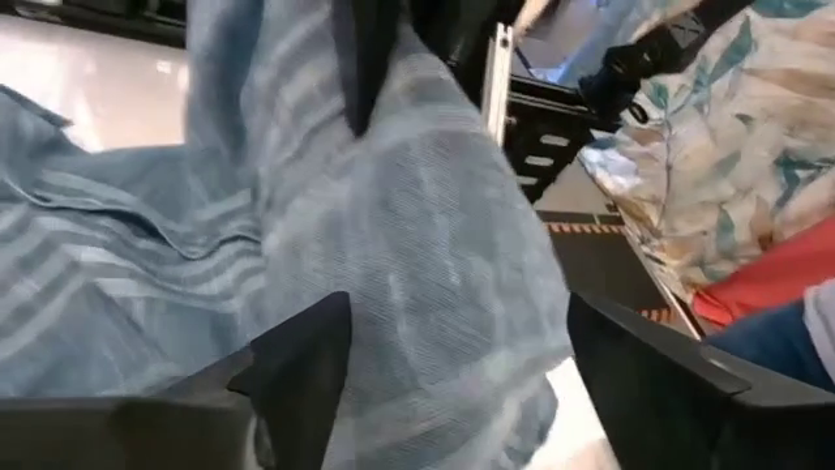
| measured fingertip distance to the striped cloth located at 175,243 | 226 mm |
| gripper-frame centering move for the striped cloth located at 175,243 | left 165 mm, down 37 mm |
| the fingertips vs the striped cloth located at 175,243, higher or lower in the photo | lower |
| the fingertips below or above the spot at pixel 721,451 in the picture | above |
